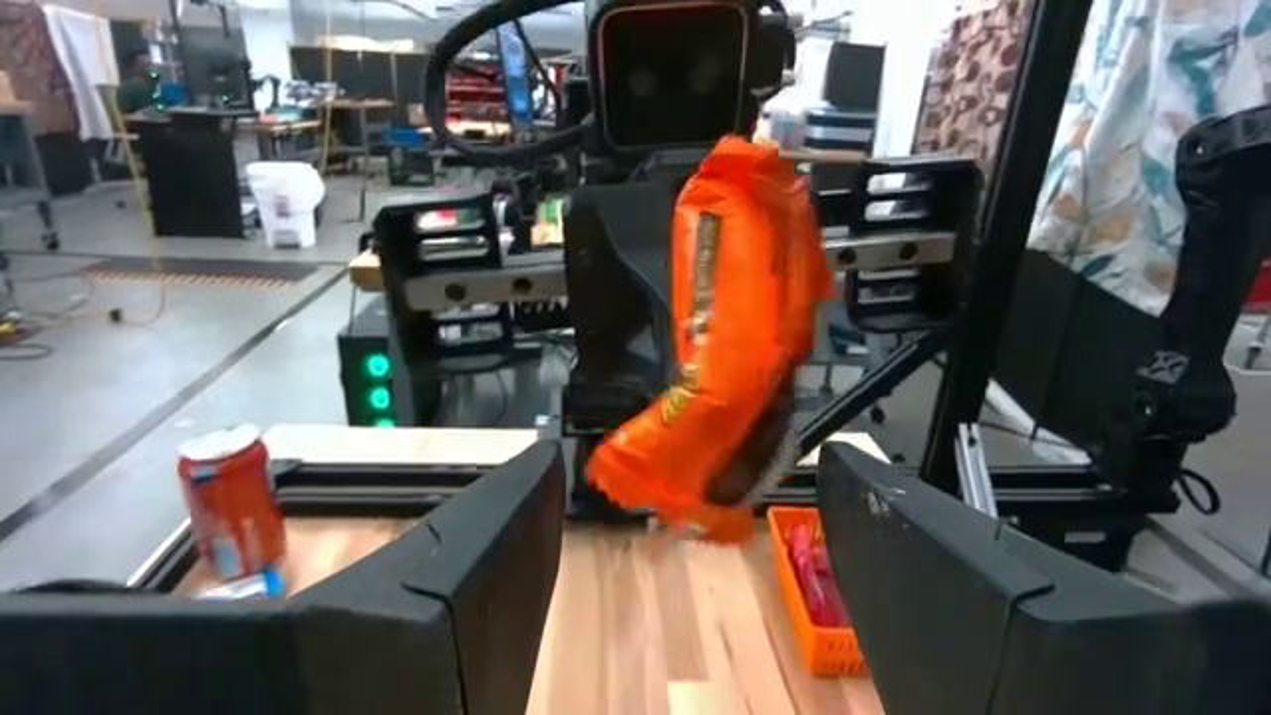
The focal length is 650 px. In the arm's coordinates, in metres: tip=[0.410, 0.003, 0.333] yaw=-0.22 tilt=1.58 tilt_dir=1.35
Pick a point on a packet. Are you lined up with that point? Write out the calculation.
Packet: pixel (715, 320)
Going straight down, the gripper lands: below the image
Error right in the image: about 0.004 m
Error up in the image: about 0.021 m
Image right, in the arm's axes = (cos(yaw), sin(yaw)) = (cos(-0.22), sin(-0.22)) = (0.976, -0.218)
Image up, in the arm's axes = (-sin(yaw), cos(yaw)) = (0.218, 0.976)
Move = error right * image right + error up * image up = 0.004 * (0.976, -0.218) + 0.021 * (0.218, 0.976) = (0.008, 0.020) m
New position = tip + move = (0.410, 0.003) + (0.008, 0.020) = (0.418, 0.023) m
Length of the move = sqrt(0.008^2 + 0.020^2) = 0.022 m
Lined up (within 0.02 m)? 0.022 >= 0.02, so no
